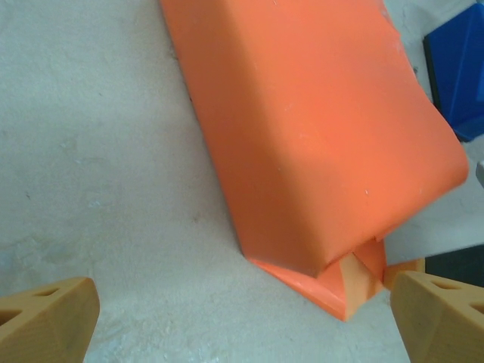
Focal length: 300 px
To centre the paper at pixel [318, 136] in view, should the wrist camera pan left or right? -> right
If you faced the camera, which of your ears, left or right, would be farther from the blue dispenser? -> right
